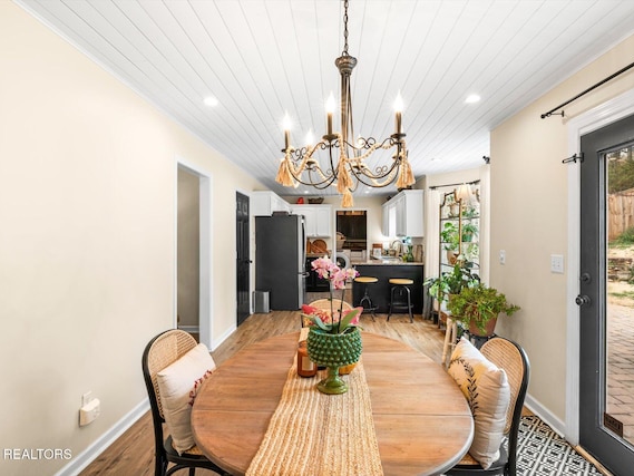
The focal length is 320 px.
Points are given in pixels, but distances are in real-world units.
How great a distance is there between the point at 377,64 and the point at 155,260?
7.40ft

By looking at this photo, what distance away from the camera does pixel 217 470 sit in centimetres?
111

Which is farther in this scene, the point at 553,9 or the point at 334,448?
the point at 553,9

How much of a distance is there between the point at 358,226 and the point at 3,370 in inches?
283

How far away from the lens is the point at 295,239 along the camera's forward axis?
5681mm

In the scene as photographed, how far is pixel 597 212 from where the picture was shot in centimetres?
183

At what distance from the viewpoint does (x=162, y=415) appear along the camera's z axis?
1.41 meters

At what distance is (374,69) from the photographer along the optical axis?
2.03 m

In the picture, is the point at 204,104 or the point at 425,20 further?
the point at 204,104

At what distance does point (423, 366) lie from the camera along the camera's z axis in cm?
155

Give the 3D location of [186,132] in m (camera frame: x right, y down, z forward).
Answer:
(-1.29, -1.06, 3.20)

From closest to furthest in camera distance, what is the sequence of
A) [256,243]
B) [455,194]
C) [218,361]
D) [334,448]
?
[334,448]
[218,361]
[455,194]
[256,243]

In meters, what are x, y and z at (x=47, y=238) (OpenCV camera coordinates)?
(-1.39, 0.00, 1.69)

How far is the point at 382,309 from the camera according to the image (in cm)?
545

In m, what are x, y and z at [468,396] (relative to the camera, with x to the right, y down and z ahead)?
(0.61, 0.63, 1.25)

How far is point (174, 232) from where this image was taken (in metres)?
2.93

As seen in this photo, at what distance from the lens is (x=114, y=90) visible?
7.09 ft

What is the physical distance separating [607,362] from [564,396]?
1.47ft

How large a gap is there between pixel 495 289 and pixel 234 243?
3.37 m

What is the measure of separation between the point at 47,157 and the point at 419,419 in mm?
2117

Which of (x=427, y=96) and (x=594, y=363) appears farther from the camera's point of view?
(x=427, y=96)

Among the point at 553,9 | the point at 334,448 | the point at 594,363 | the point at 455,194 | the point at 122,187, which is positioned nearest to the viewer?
the point at 334,448

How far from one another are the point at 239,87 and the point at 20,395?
84.6 inches
